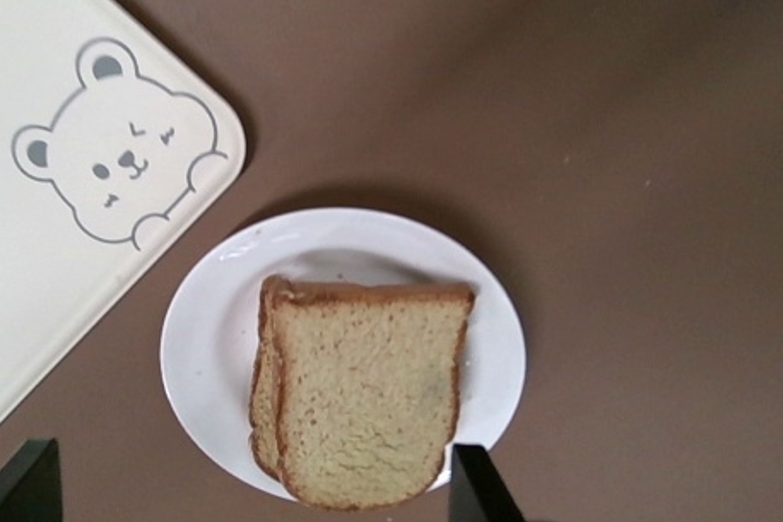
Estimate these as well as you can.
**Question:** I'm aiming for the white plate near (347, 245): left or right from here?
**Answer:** right

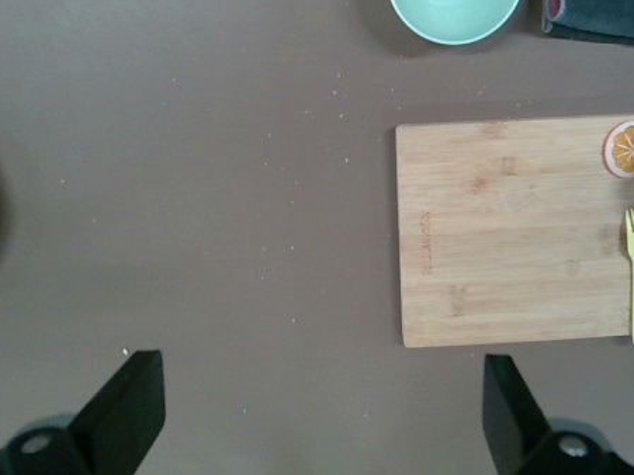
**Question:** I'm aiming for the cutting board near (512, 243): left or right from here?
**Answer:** right

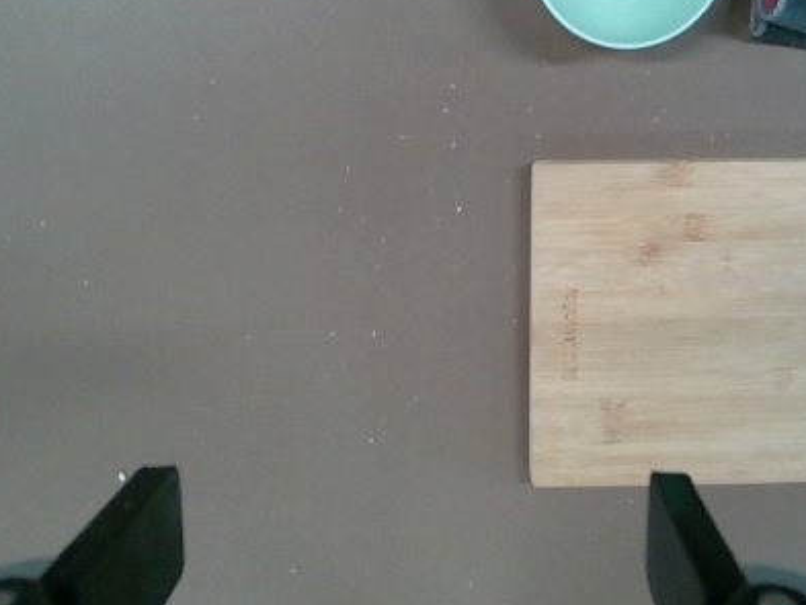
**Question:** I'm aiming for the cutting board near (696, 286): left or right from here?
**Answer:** right

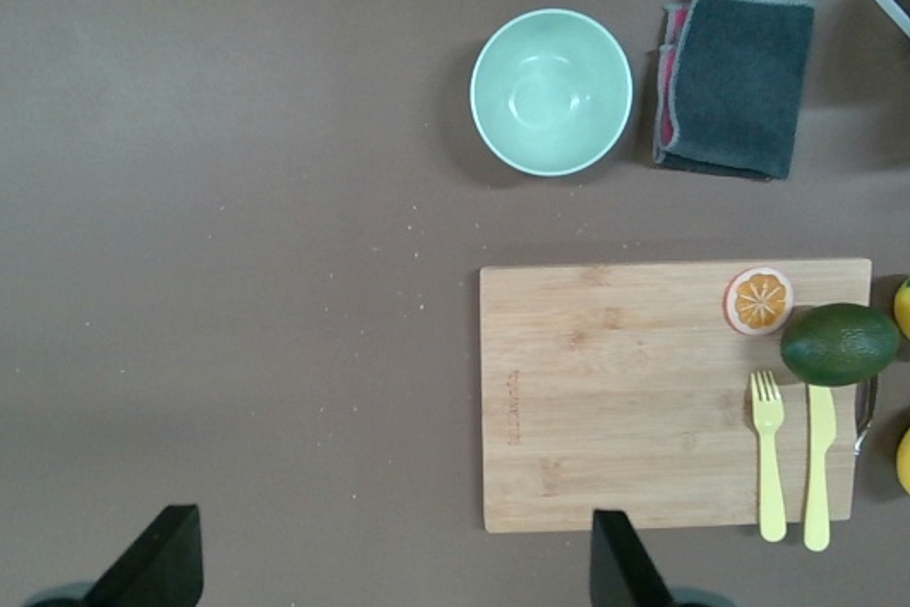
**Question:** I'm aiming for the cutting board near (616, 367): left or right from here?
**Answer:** right

